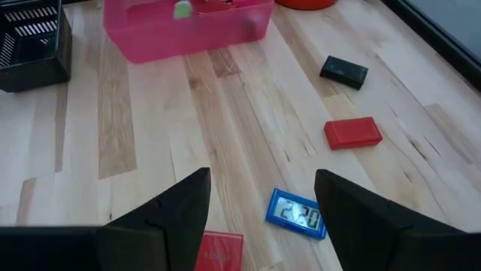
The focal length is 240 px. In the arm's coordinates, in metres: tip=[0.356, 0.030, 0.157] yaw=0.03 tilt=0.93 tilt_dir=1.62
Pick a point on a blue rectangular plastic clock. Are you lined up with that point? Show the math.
Blue rectangular plastic clock: at (293, 211)
Going straight down, the gripper lands at: (254, 243)
Offset right in the picture ≈ 0.041 m
Offset up in the picture ≈ 0.029 m
Picture right, in the arm's axes = (cos(yaw), sin(yaw)) = (cos(0.03), sin(0.03)) = (1.000, 0.030)
Picture up, in the arm's axes = (-sin(yaw), cos(yaw)) = (-0.030, 1.000)
Move = offset right × picture right + offset up × picture up = 0.041 × (1.000, 0.030) + 0.029 × (-0.030, 1.000) = (0.040, 0.030) m
Goal = tip + move = (0.356, 0.030) + (0.040, 0.030) = (0.396, 0.060) m
Length of the move = √(0.040² + 0.030²) = 0.050 m
Lined up (within 0.02 m)? 0.050 ≥ 0.02, so no
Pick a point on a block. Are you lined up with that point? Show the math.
Block: at (353, 132)
Going straight down, the gripper lands at: (254, 243)
Offset right in the picture ≈ 0.125 m
Offset up in the picture ≈ 0.124 m
Picture right, in the arm's axes = (cos(yaw), sin(yaw)) = (cos(0.03), sin(0.03)) = (1.000, 0.030)
Picture up, in the arm's axes = (-sin(yaw), cos(yaw)) = (-0.030, 1.000)
Move = offset right × picture right + offset up × picture up = 0.125 × (1.000, 0.030) + 0.124 × (-0.030, 1.000) = (0.121, 0.128) m
Goal = tip + move = (0.356, 0.030) + (0.121, 0.128) = (0.477, 0.158) m
Length of the move = √(0.121² + 0.128²) = 0.176 m
Lined up (within 0.02 m)? 0.176 ≥ 0.02, so no
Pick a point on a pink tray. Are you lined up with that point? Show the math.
Pink tray: at (152, 37)
Going straight down, the gripper lands at: (254, 243)
Offset right in the picture ≈ -0.145 m
Offset up in the picture ≈ 0.274 m
Picture right, in the arm's axes = (cos(yaw), sin(yaw)) = (cos(0.03), sin(0.03)) = (1.000, 0.030)
Picture up, in the arm's axes = (-sin(yaw), cos(yaw)) = (-0.030, 1.000)
Move = offset right × picture right + offset up × picture up = -0.145 × (1.000, 0.030) + 0.274 × (-0.030, 1.000) = (-0.153, 0.270) m
Goal = tip + move = (0.356, 0.030) + (-0.153, 0.270) = (0.203, 0.300) m
Length of the move = √((-0.153)² + 0.270²) = 0.310 m
Lined up (within 0.02 m)? 0.310 ≥ 0.02, so no
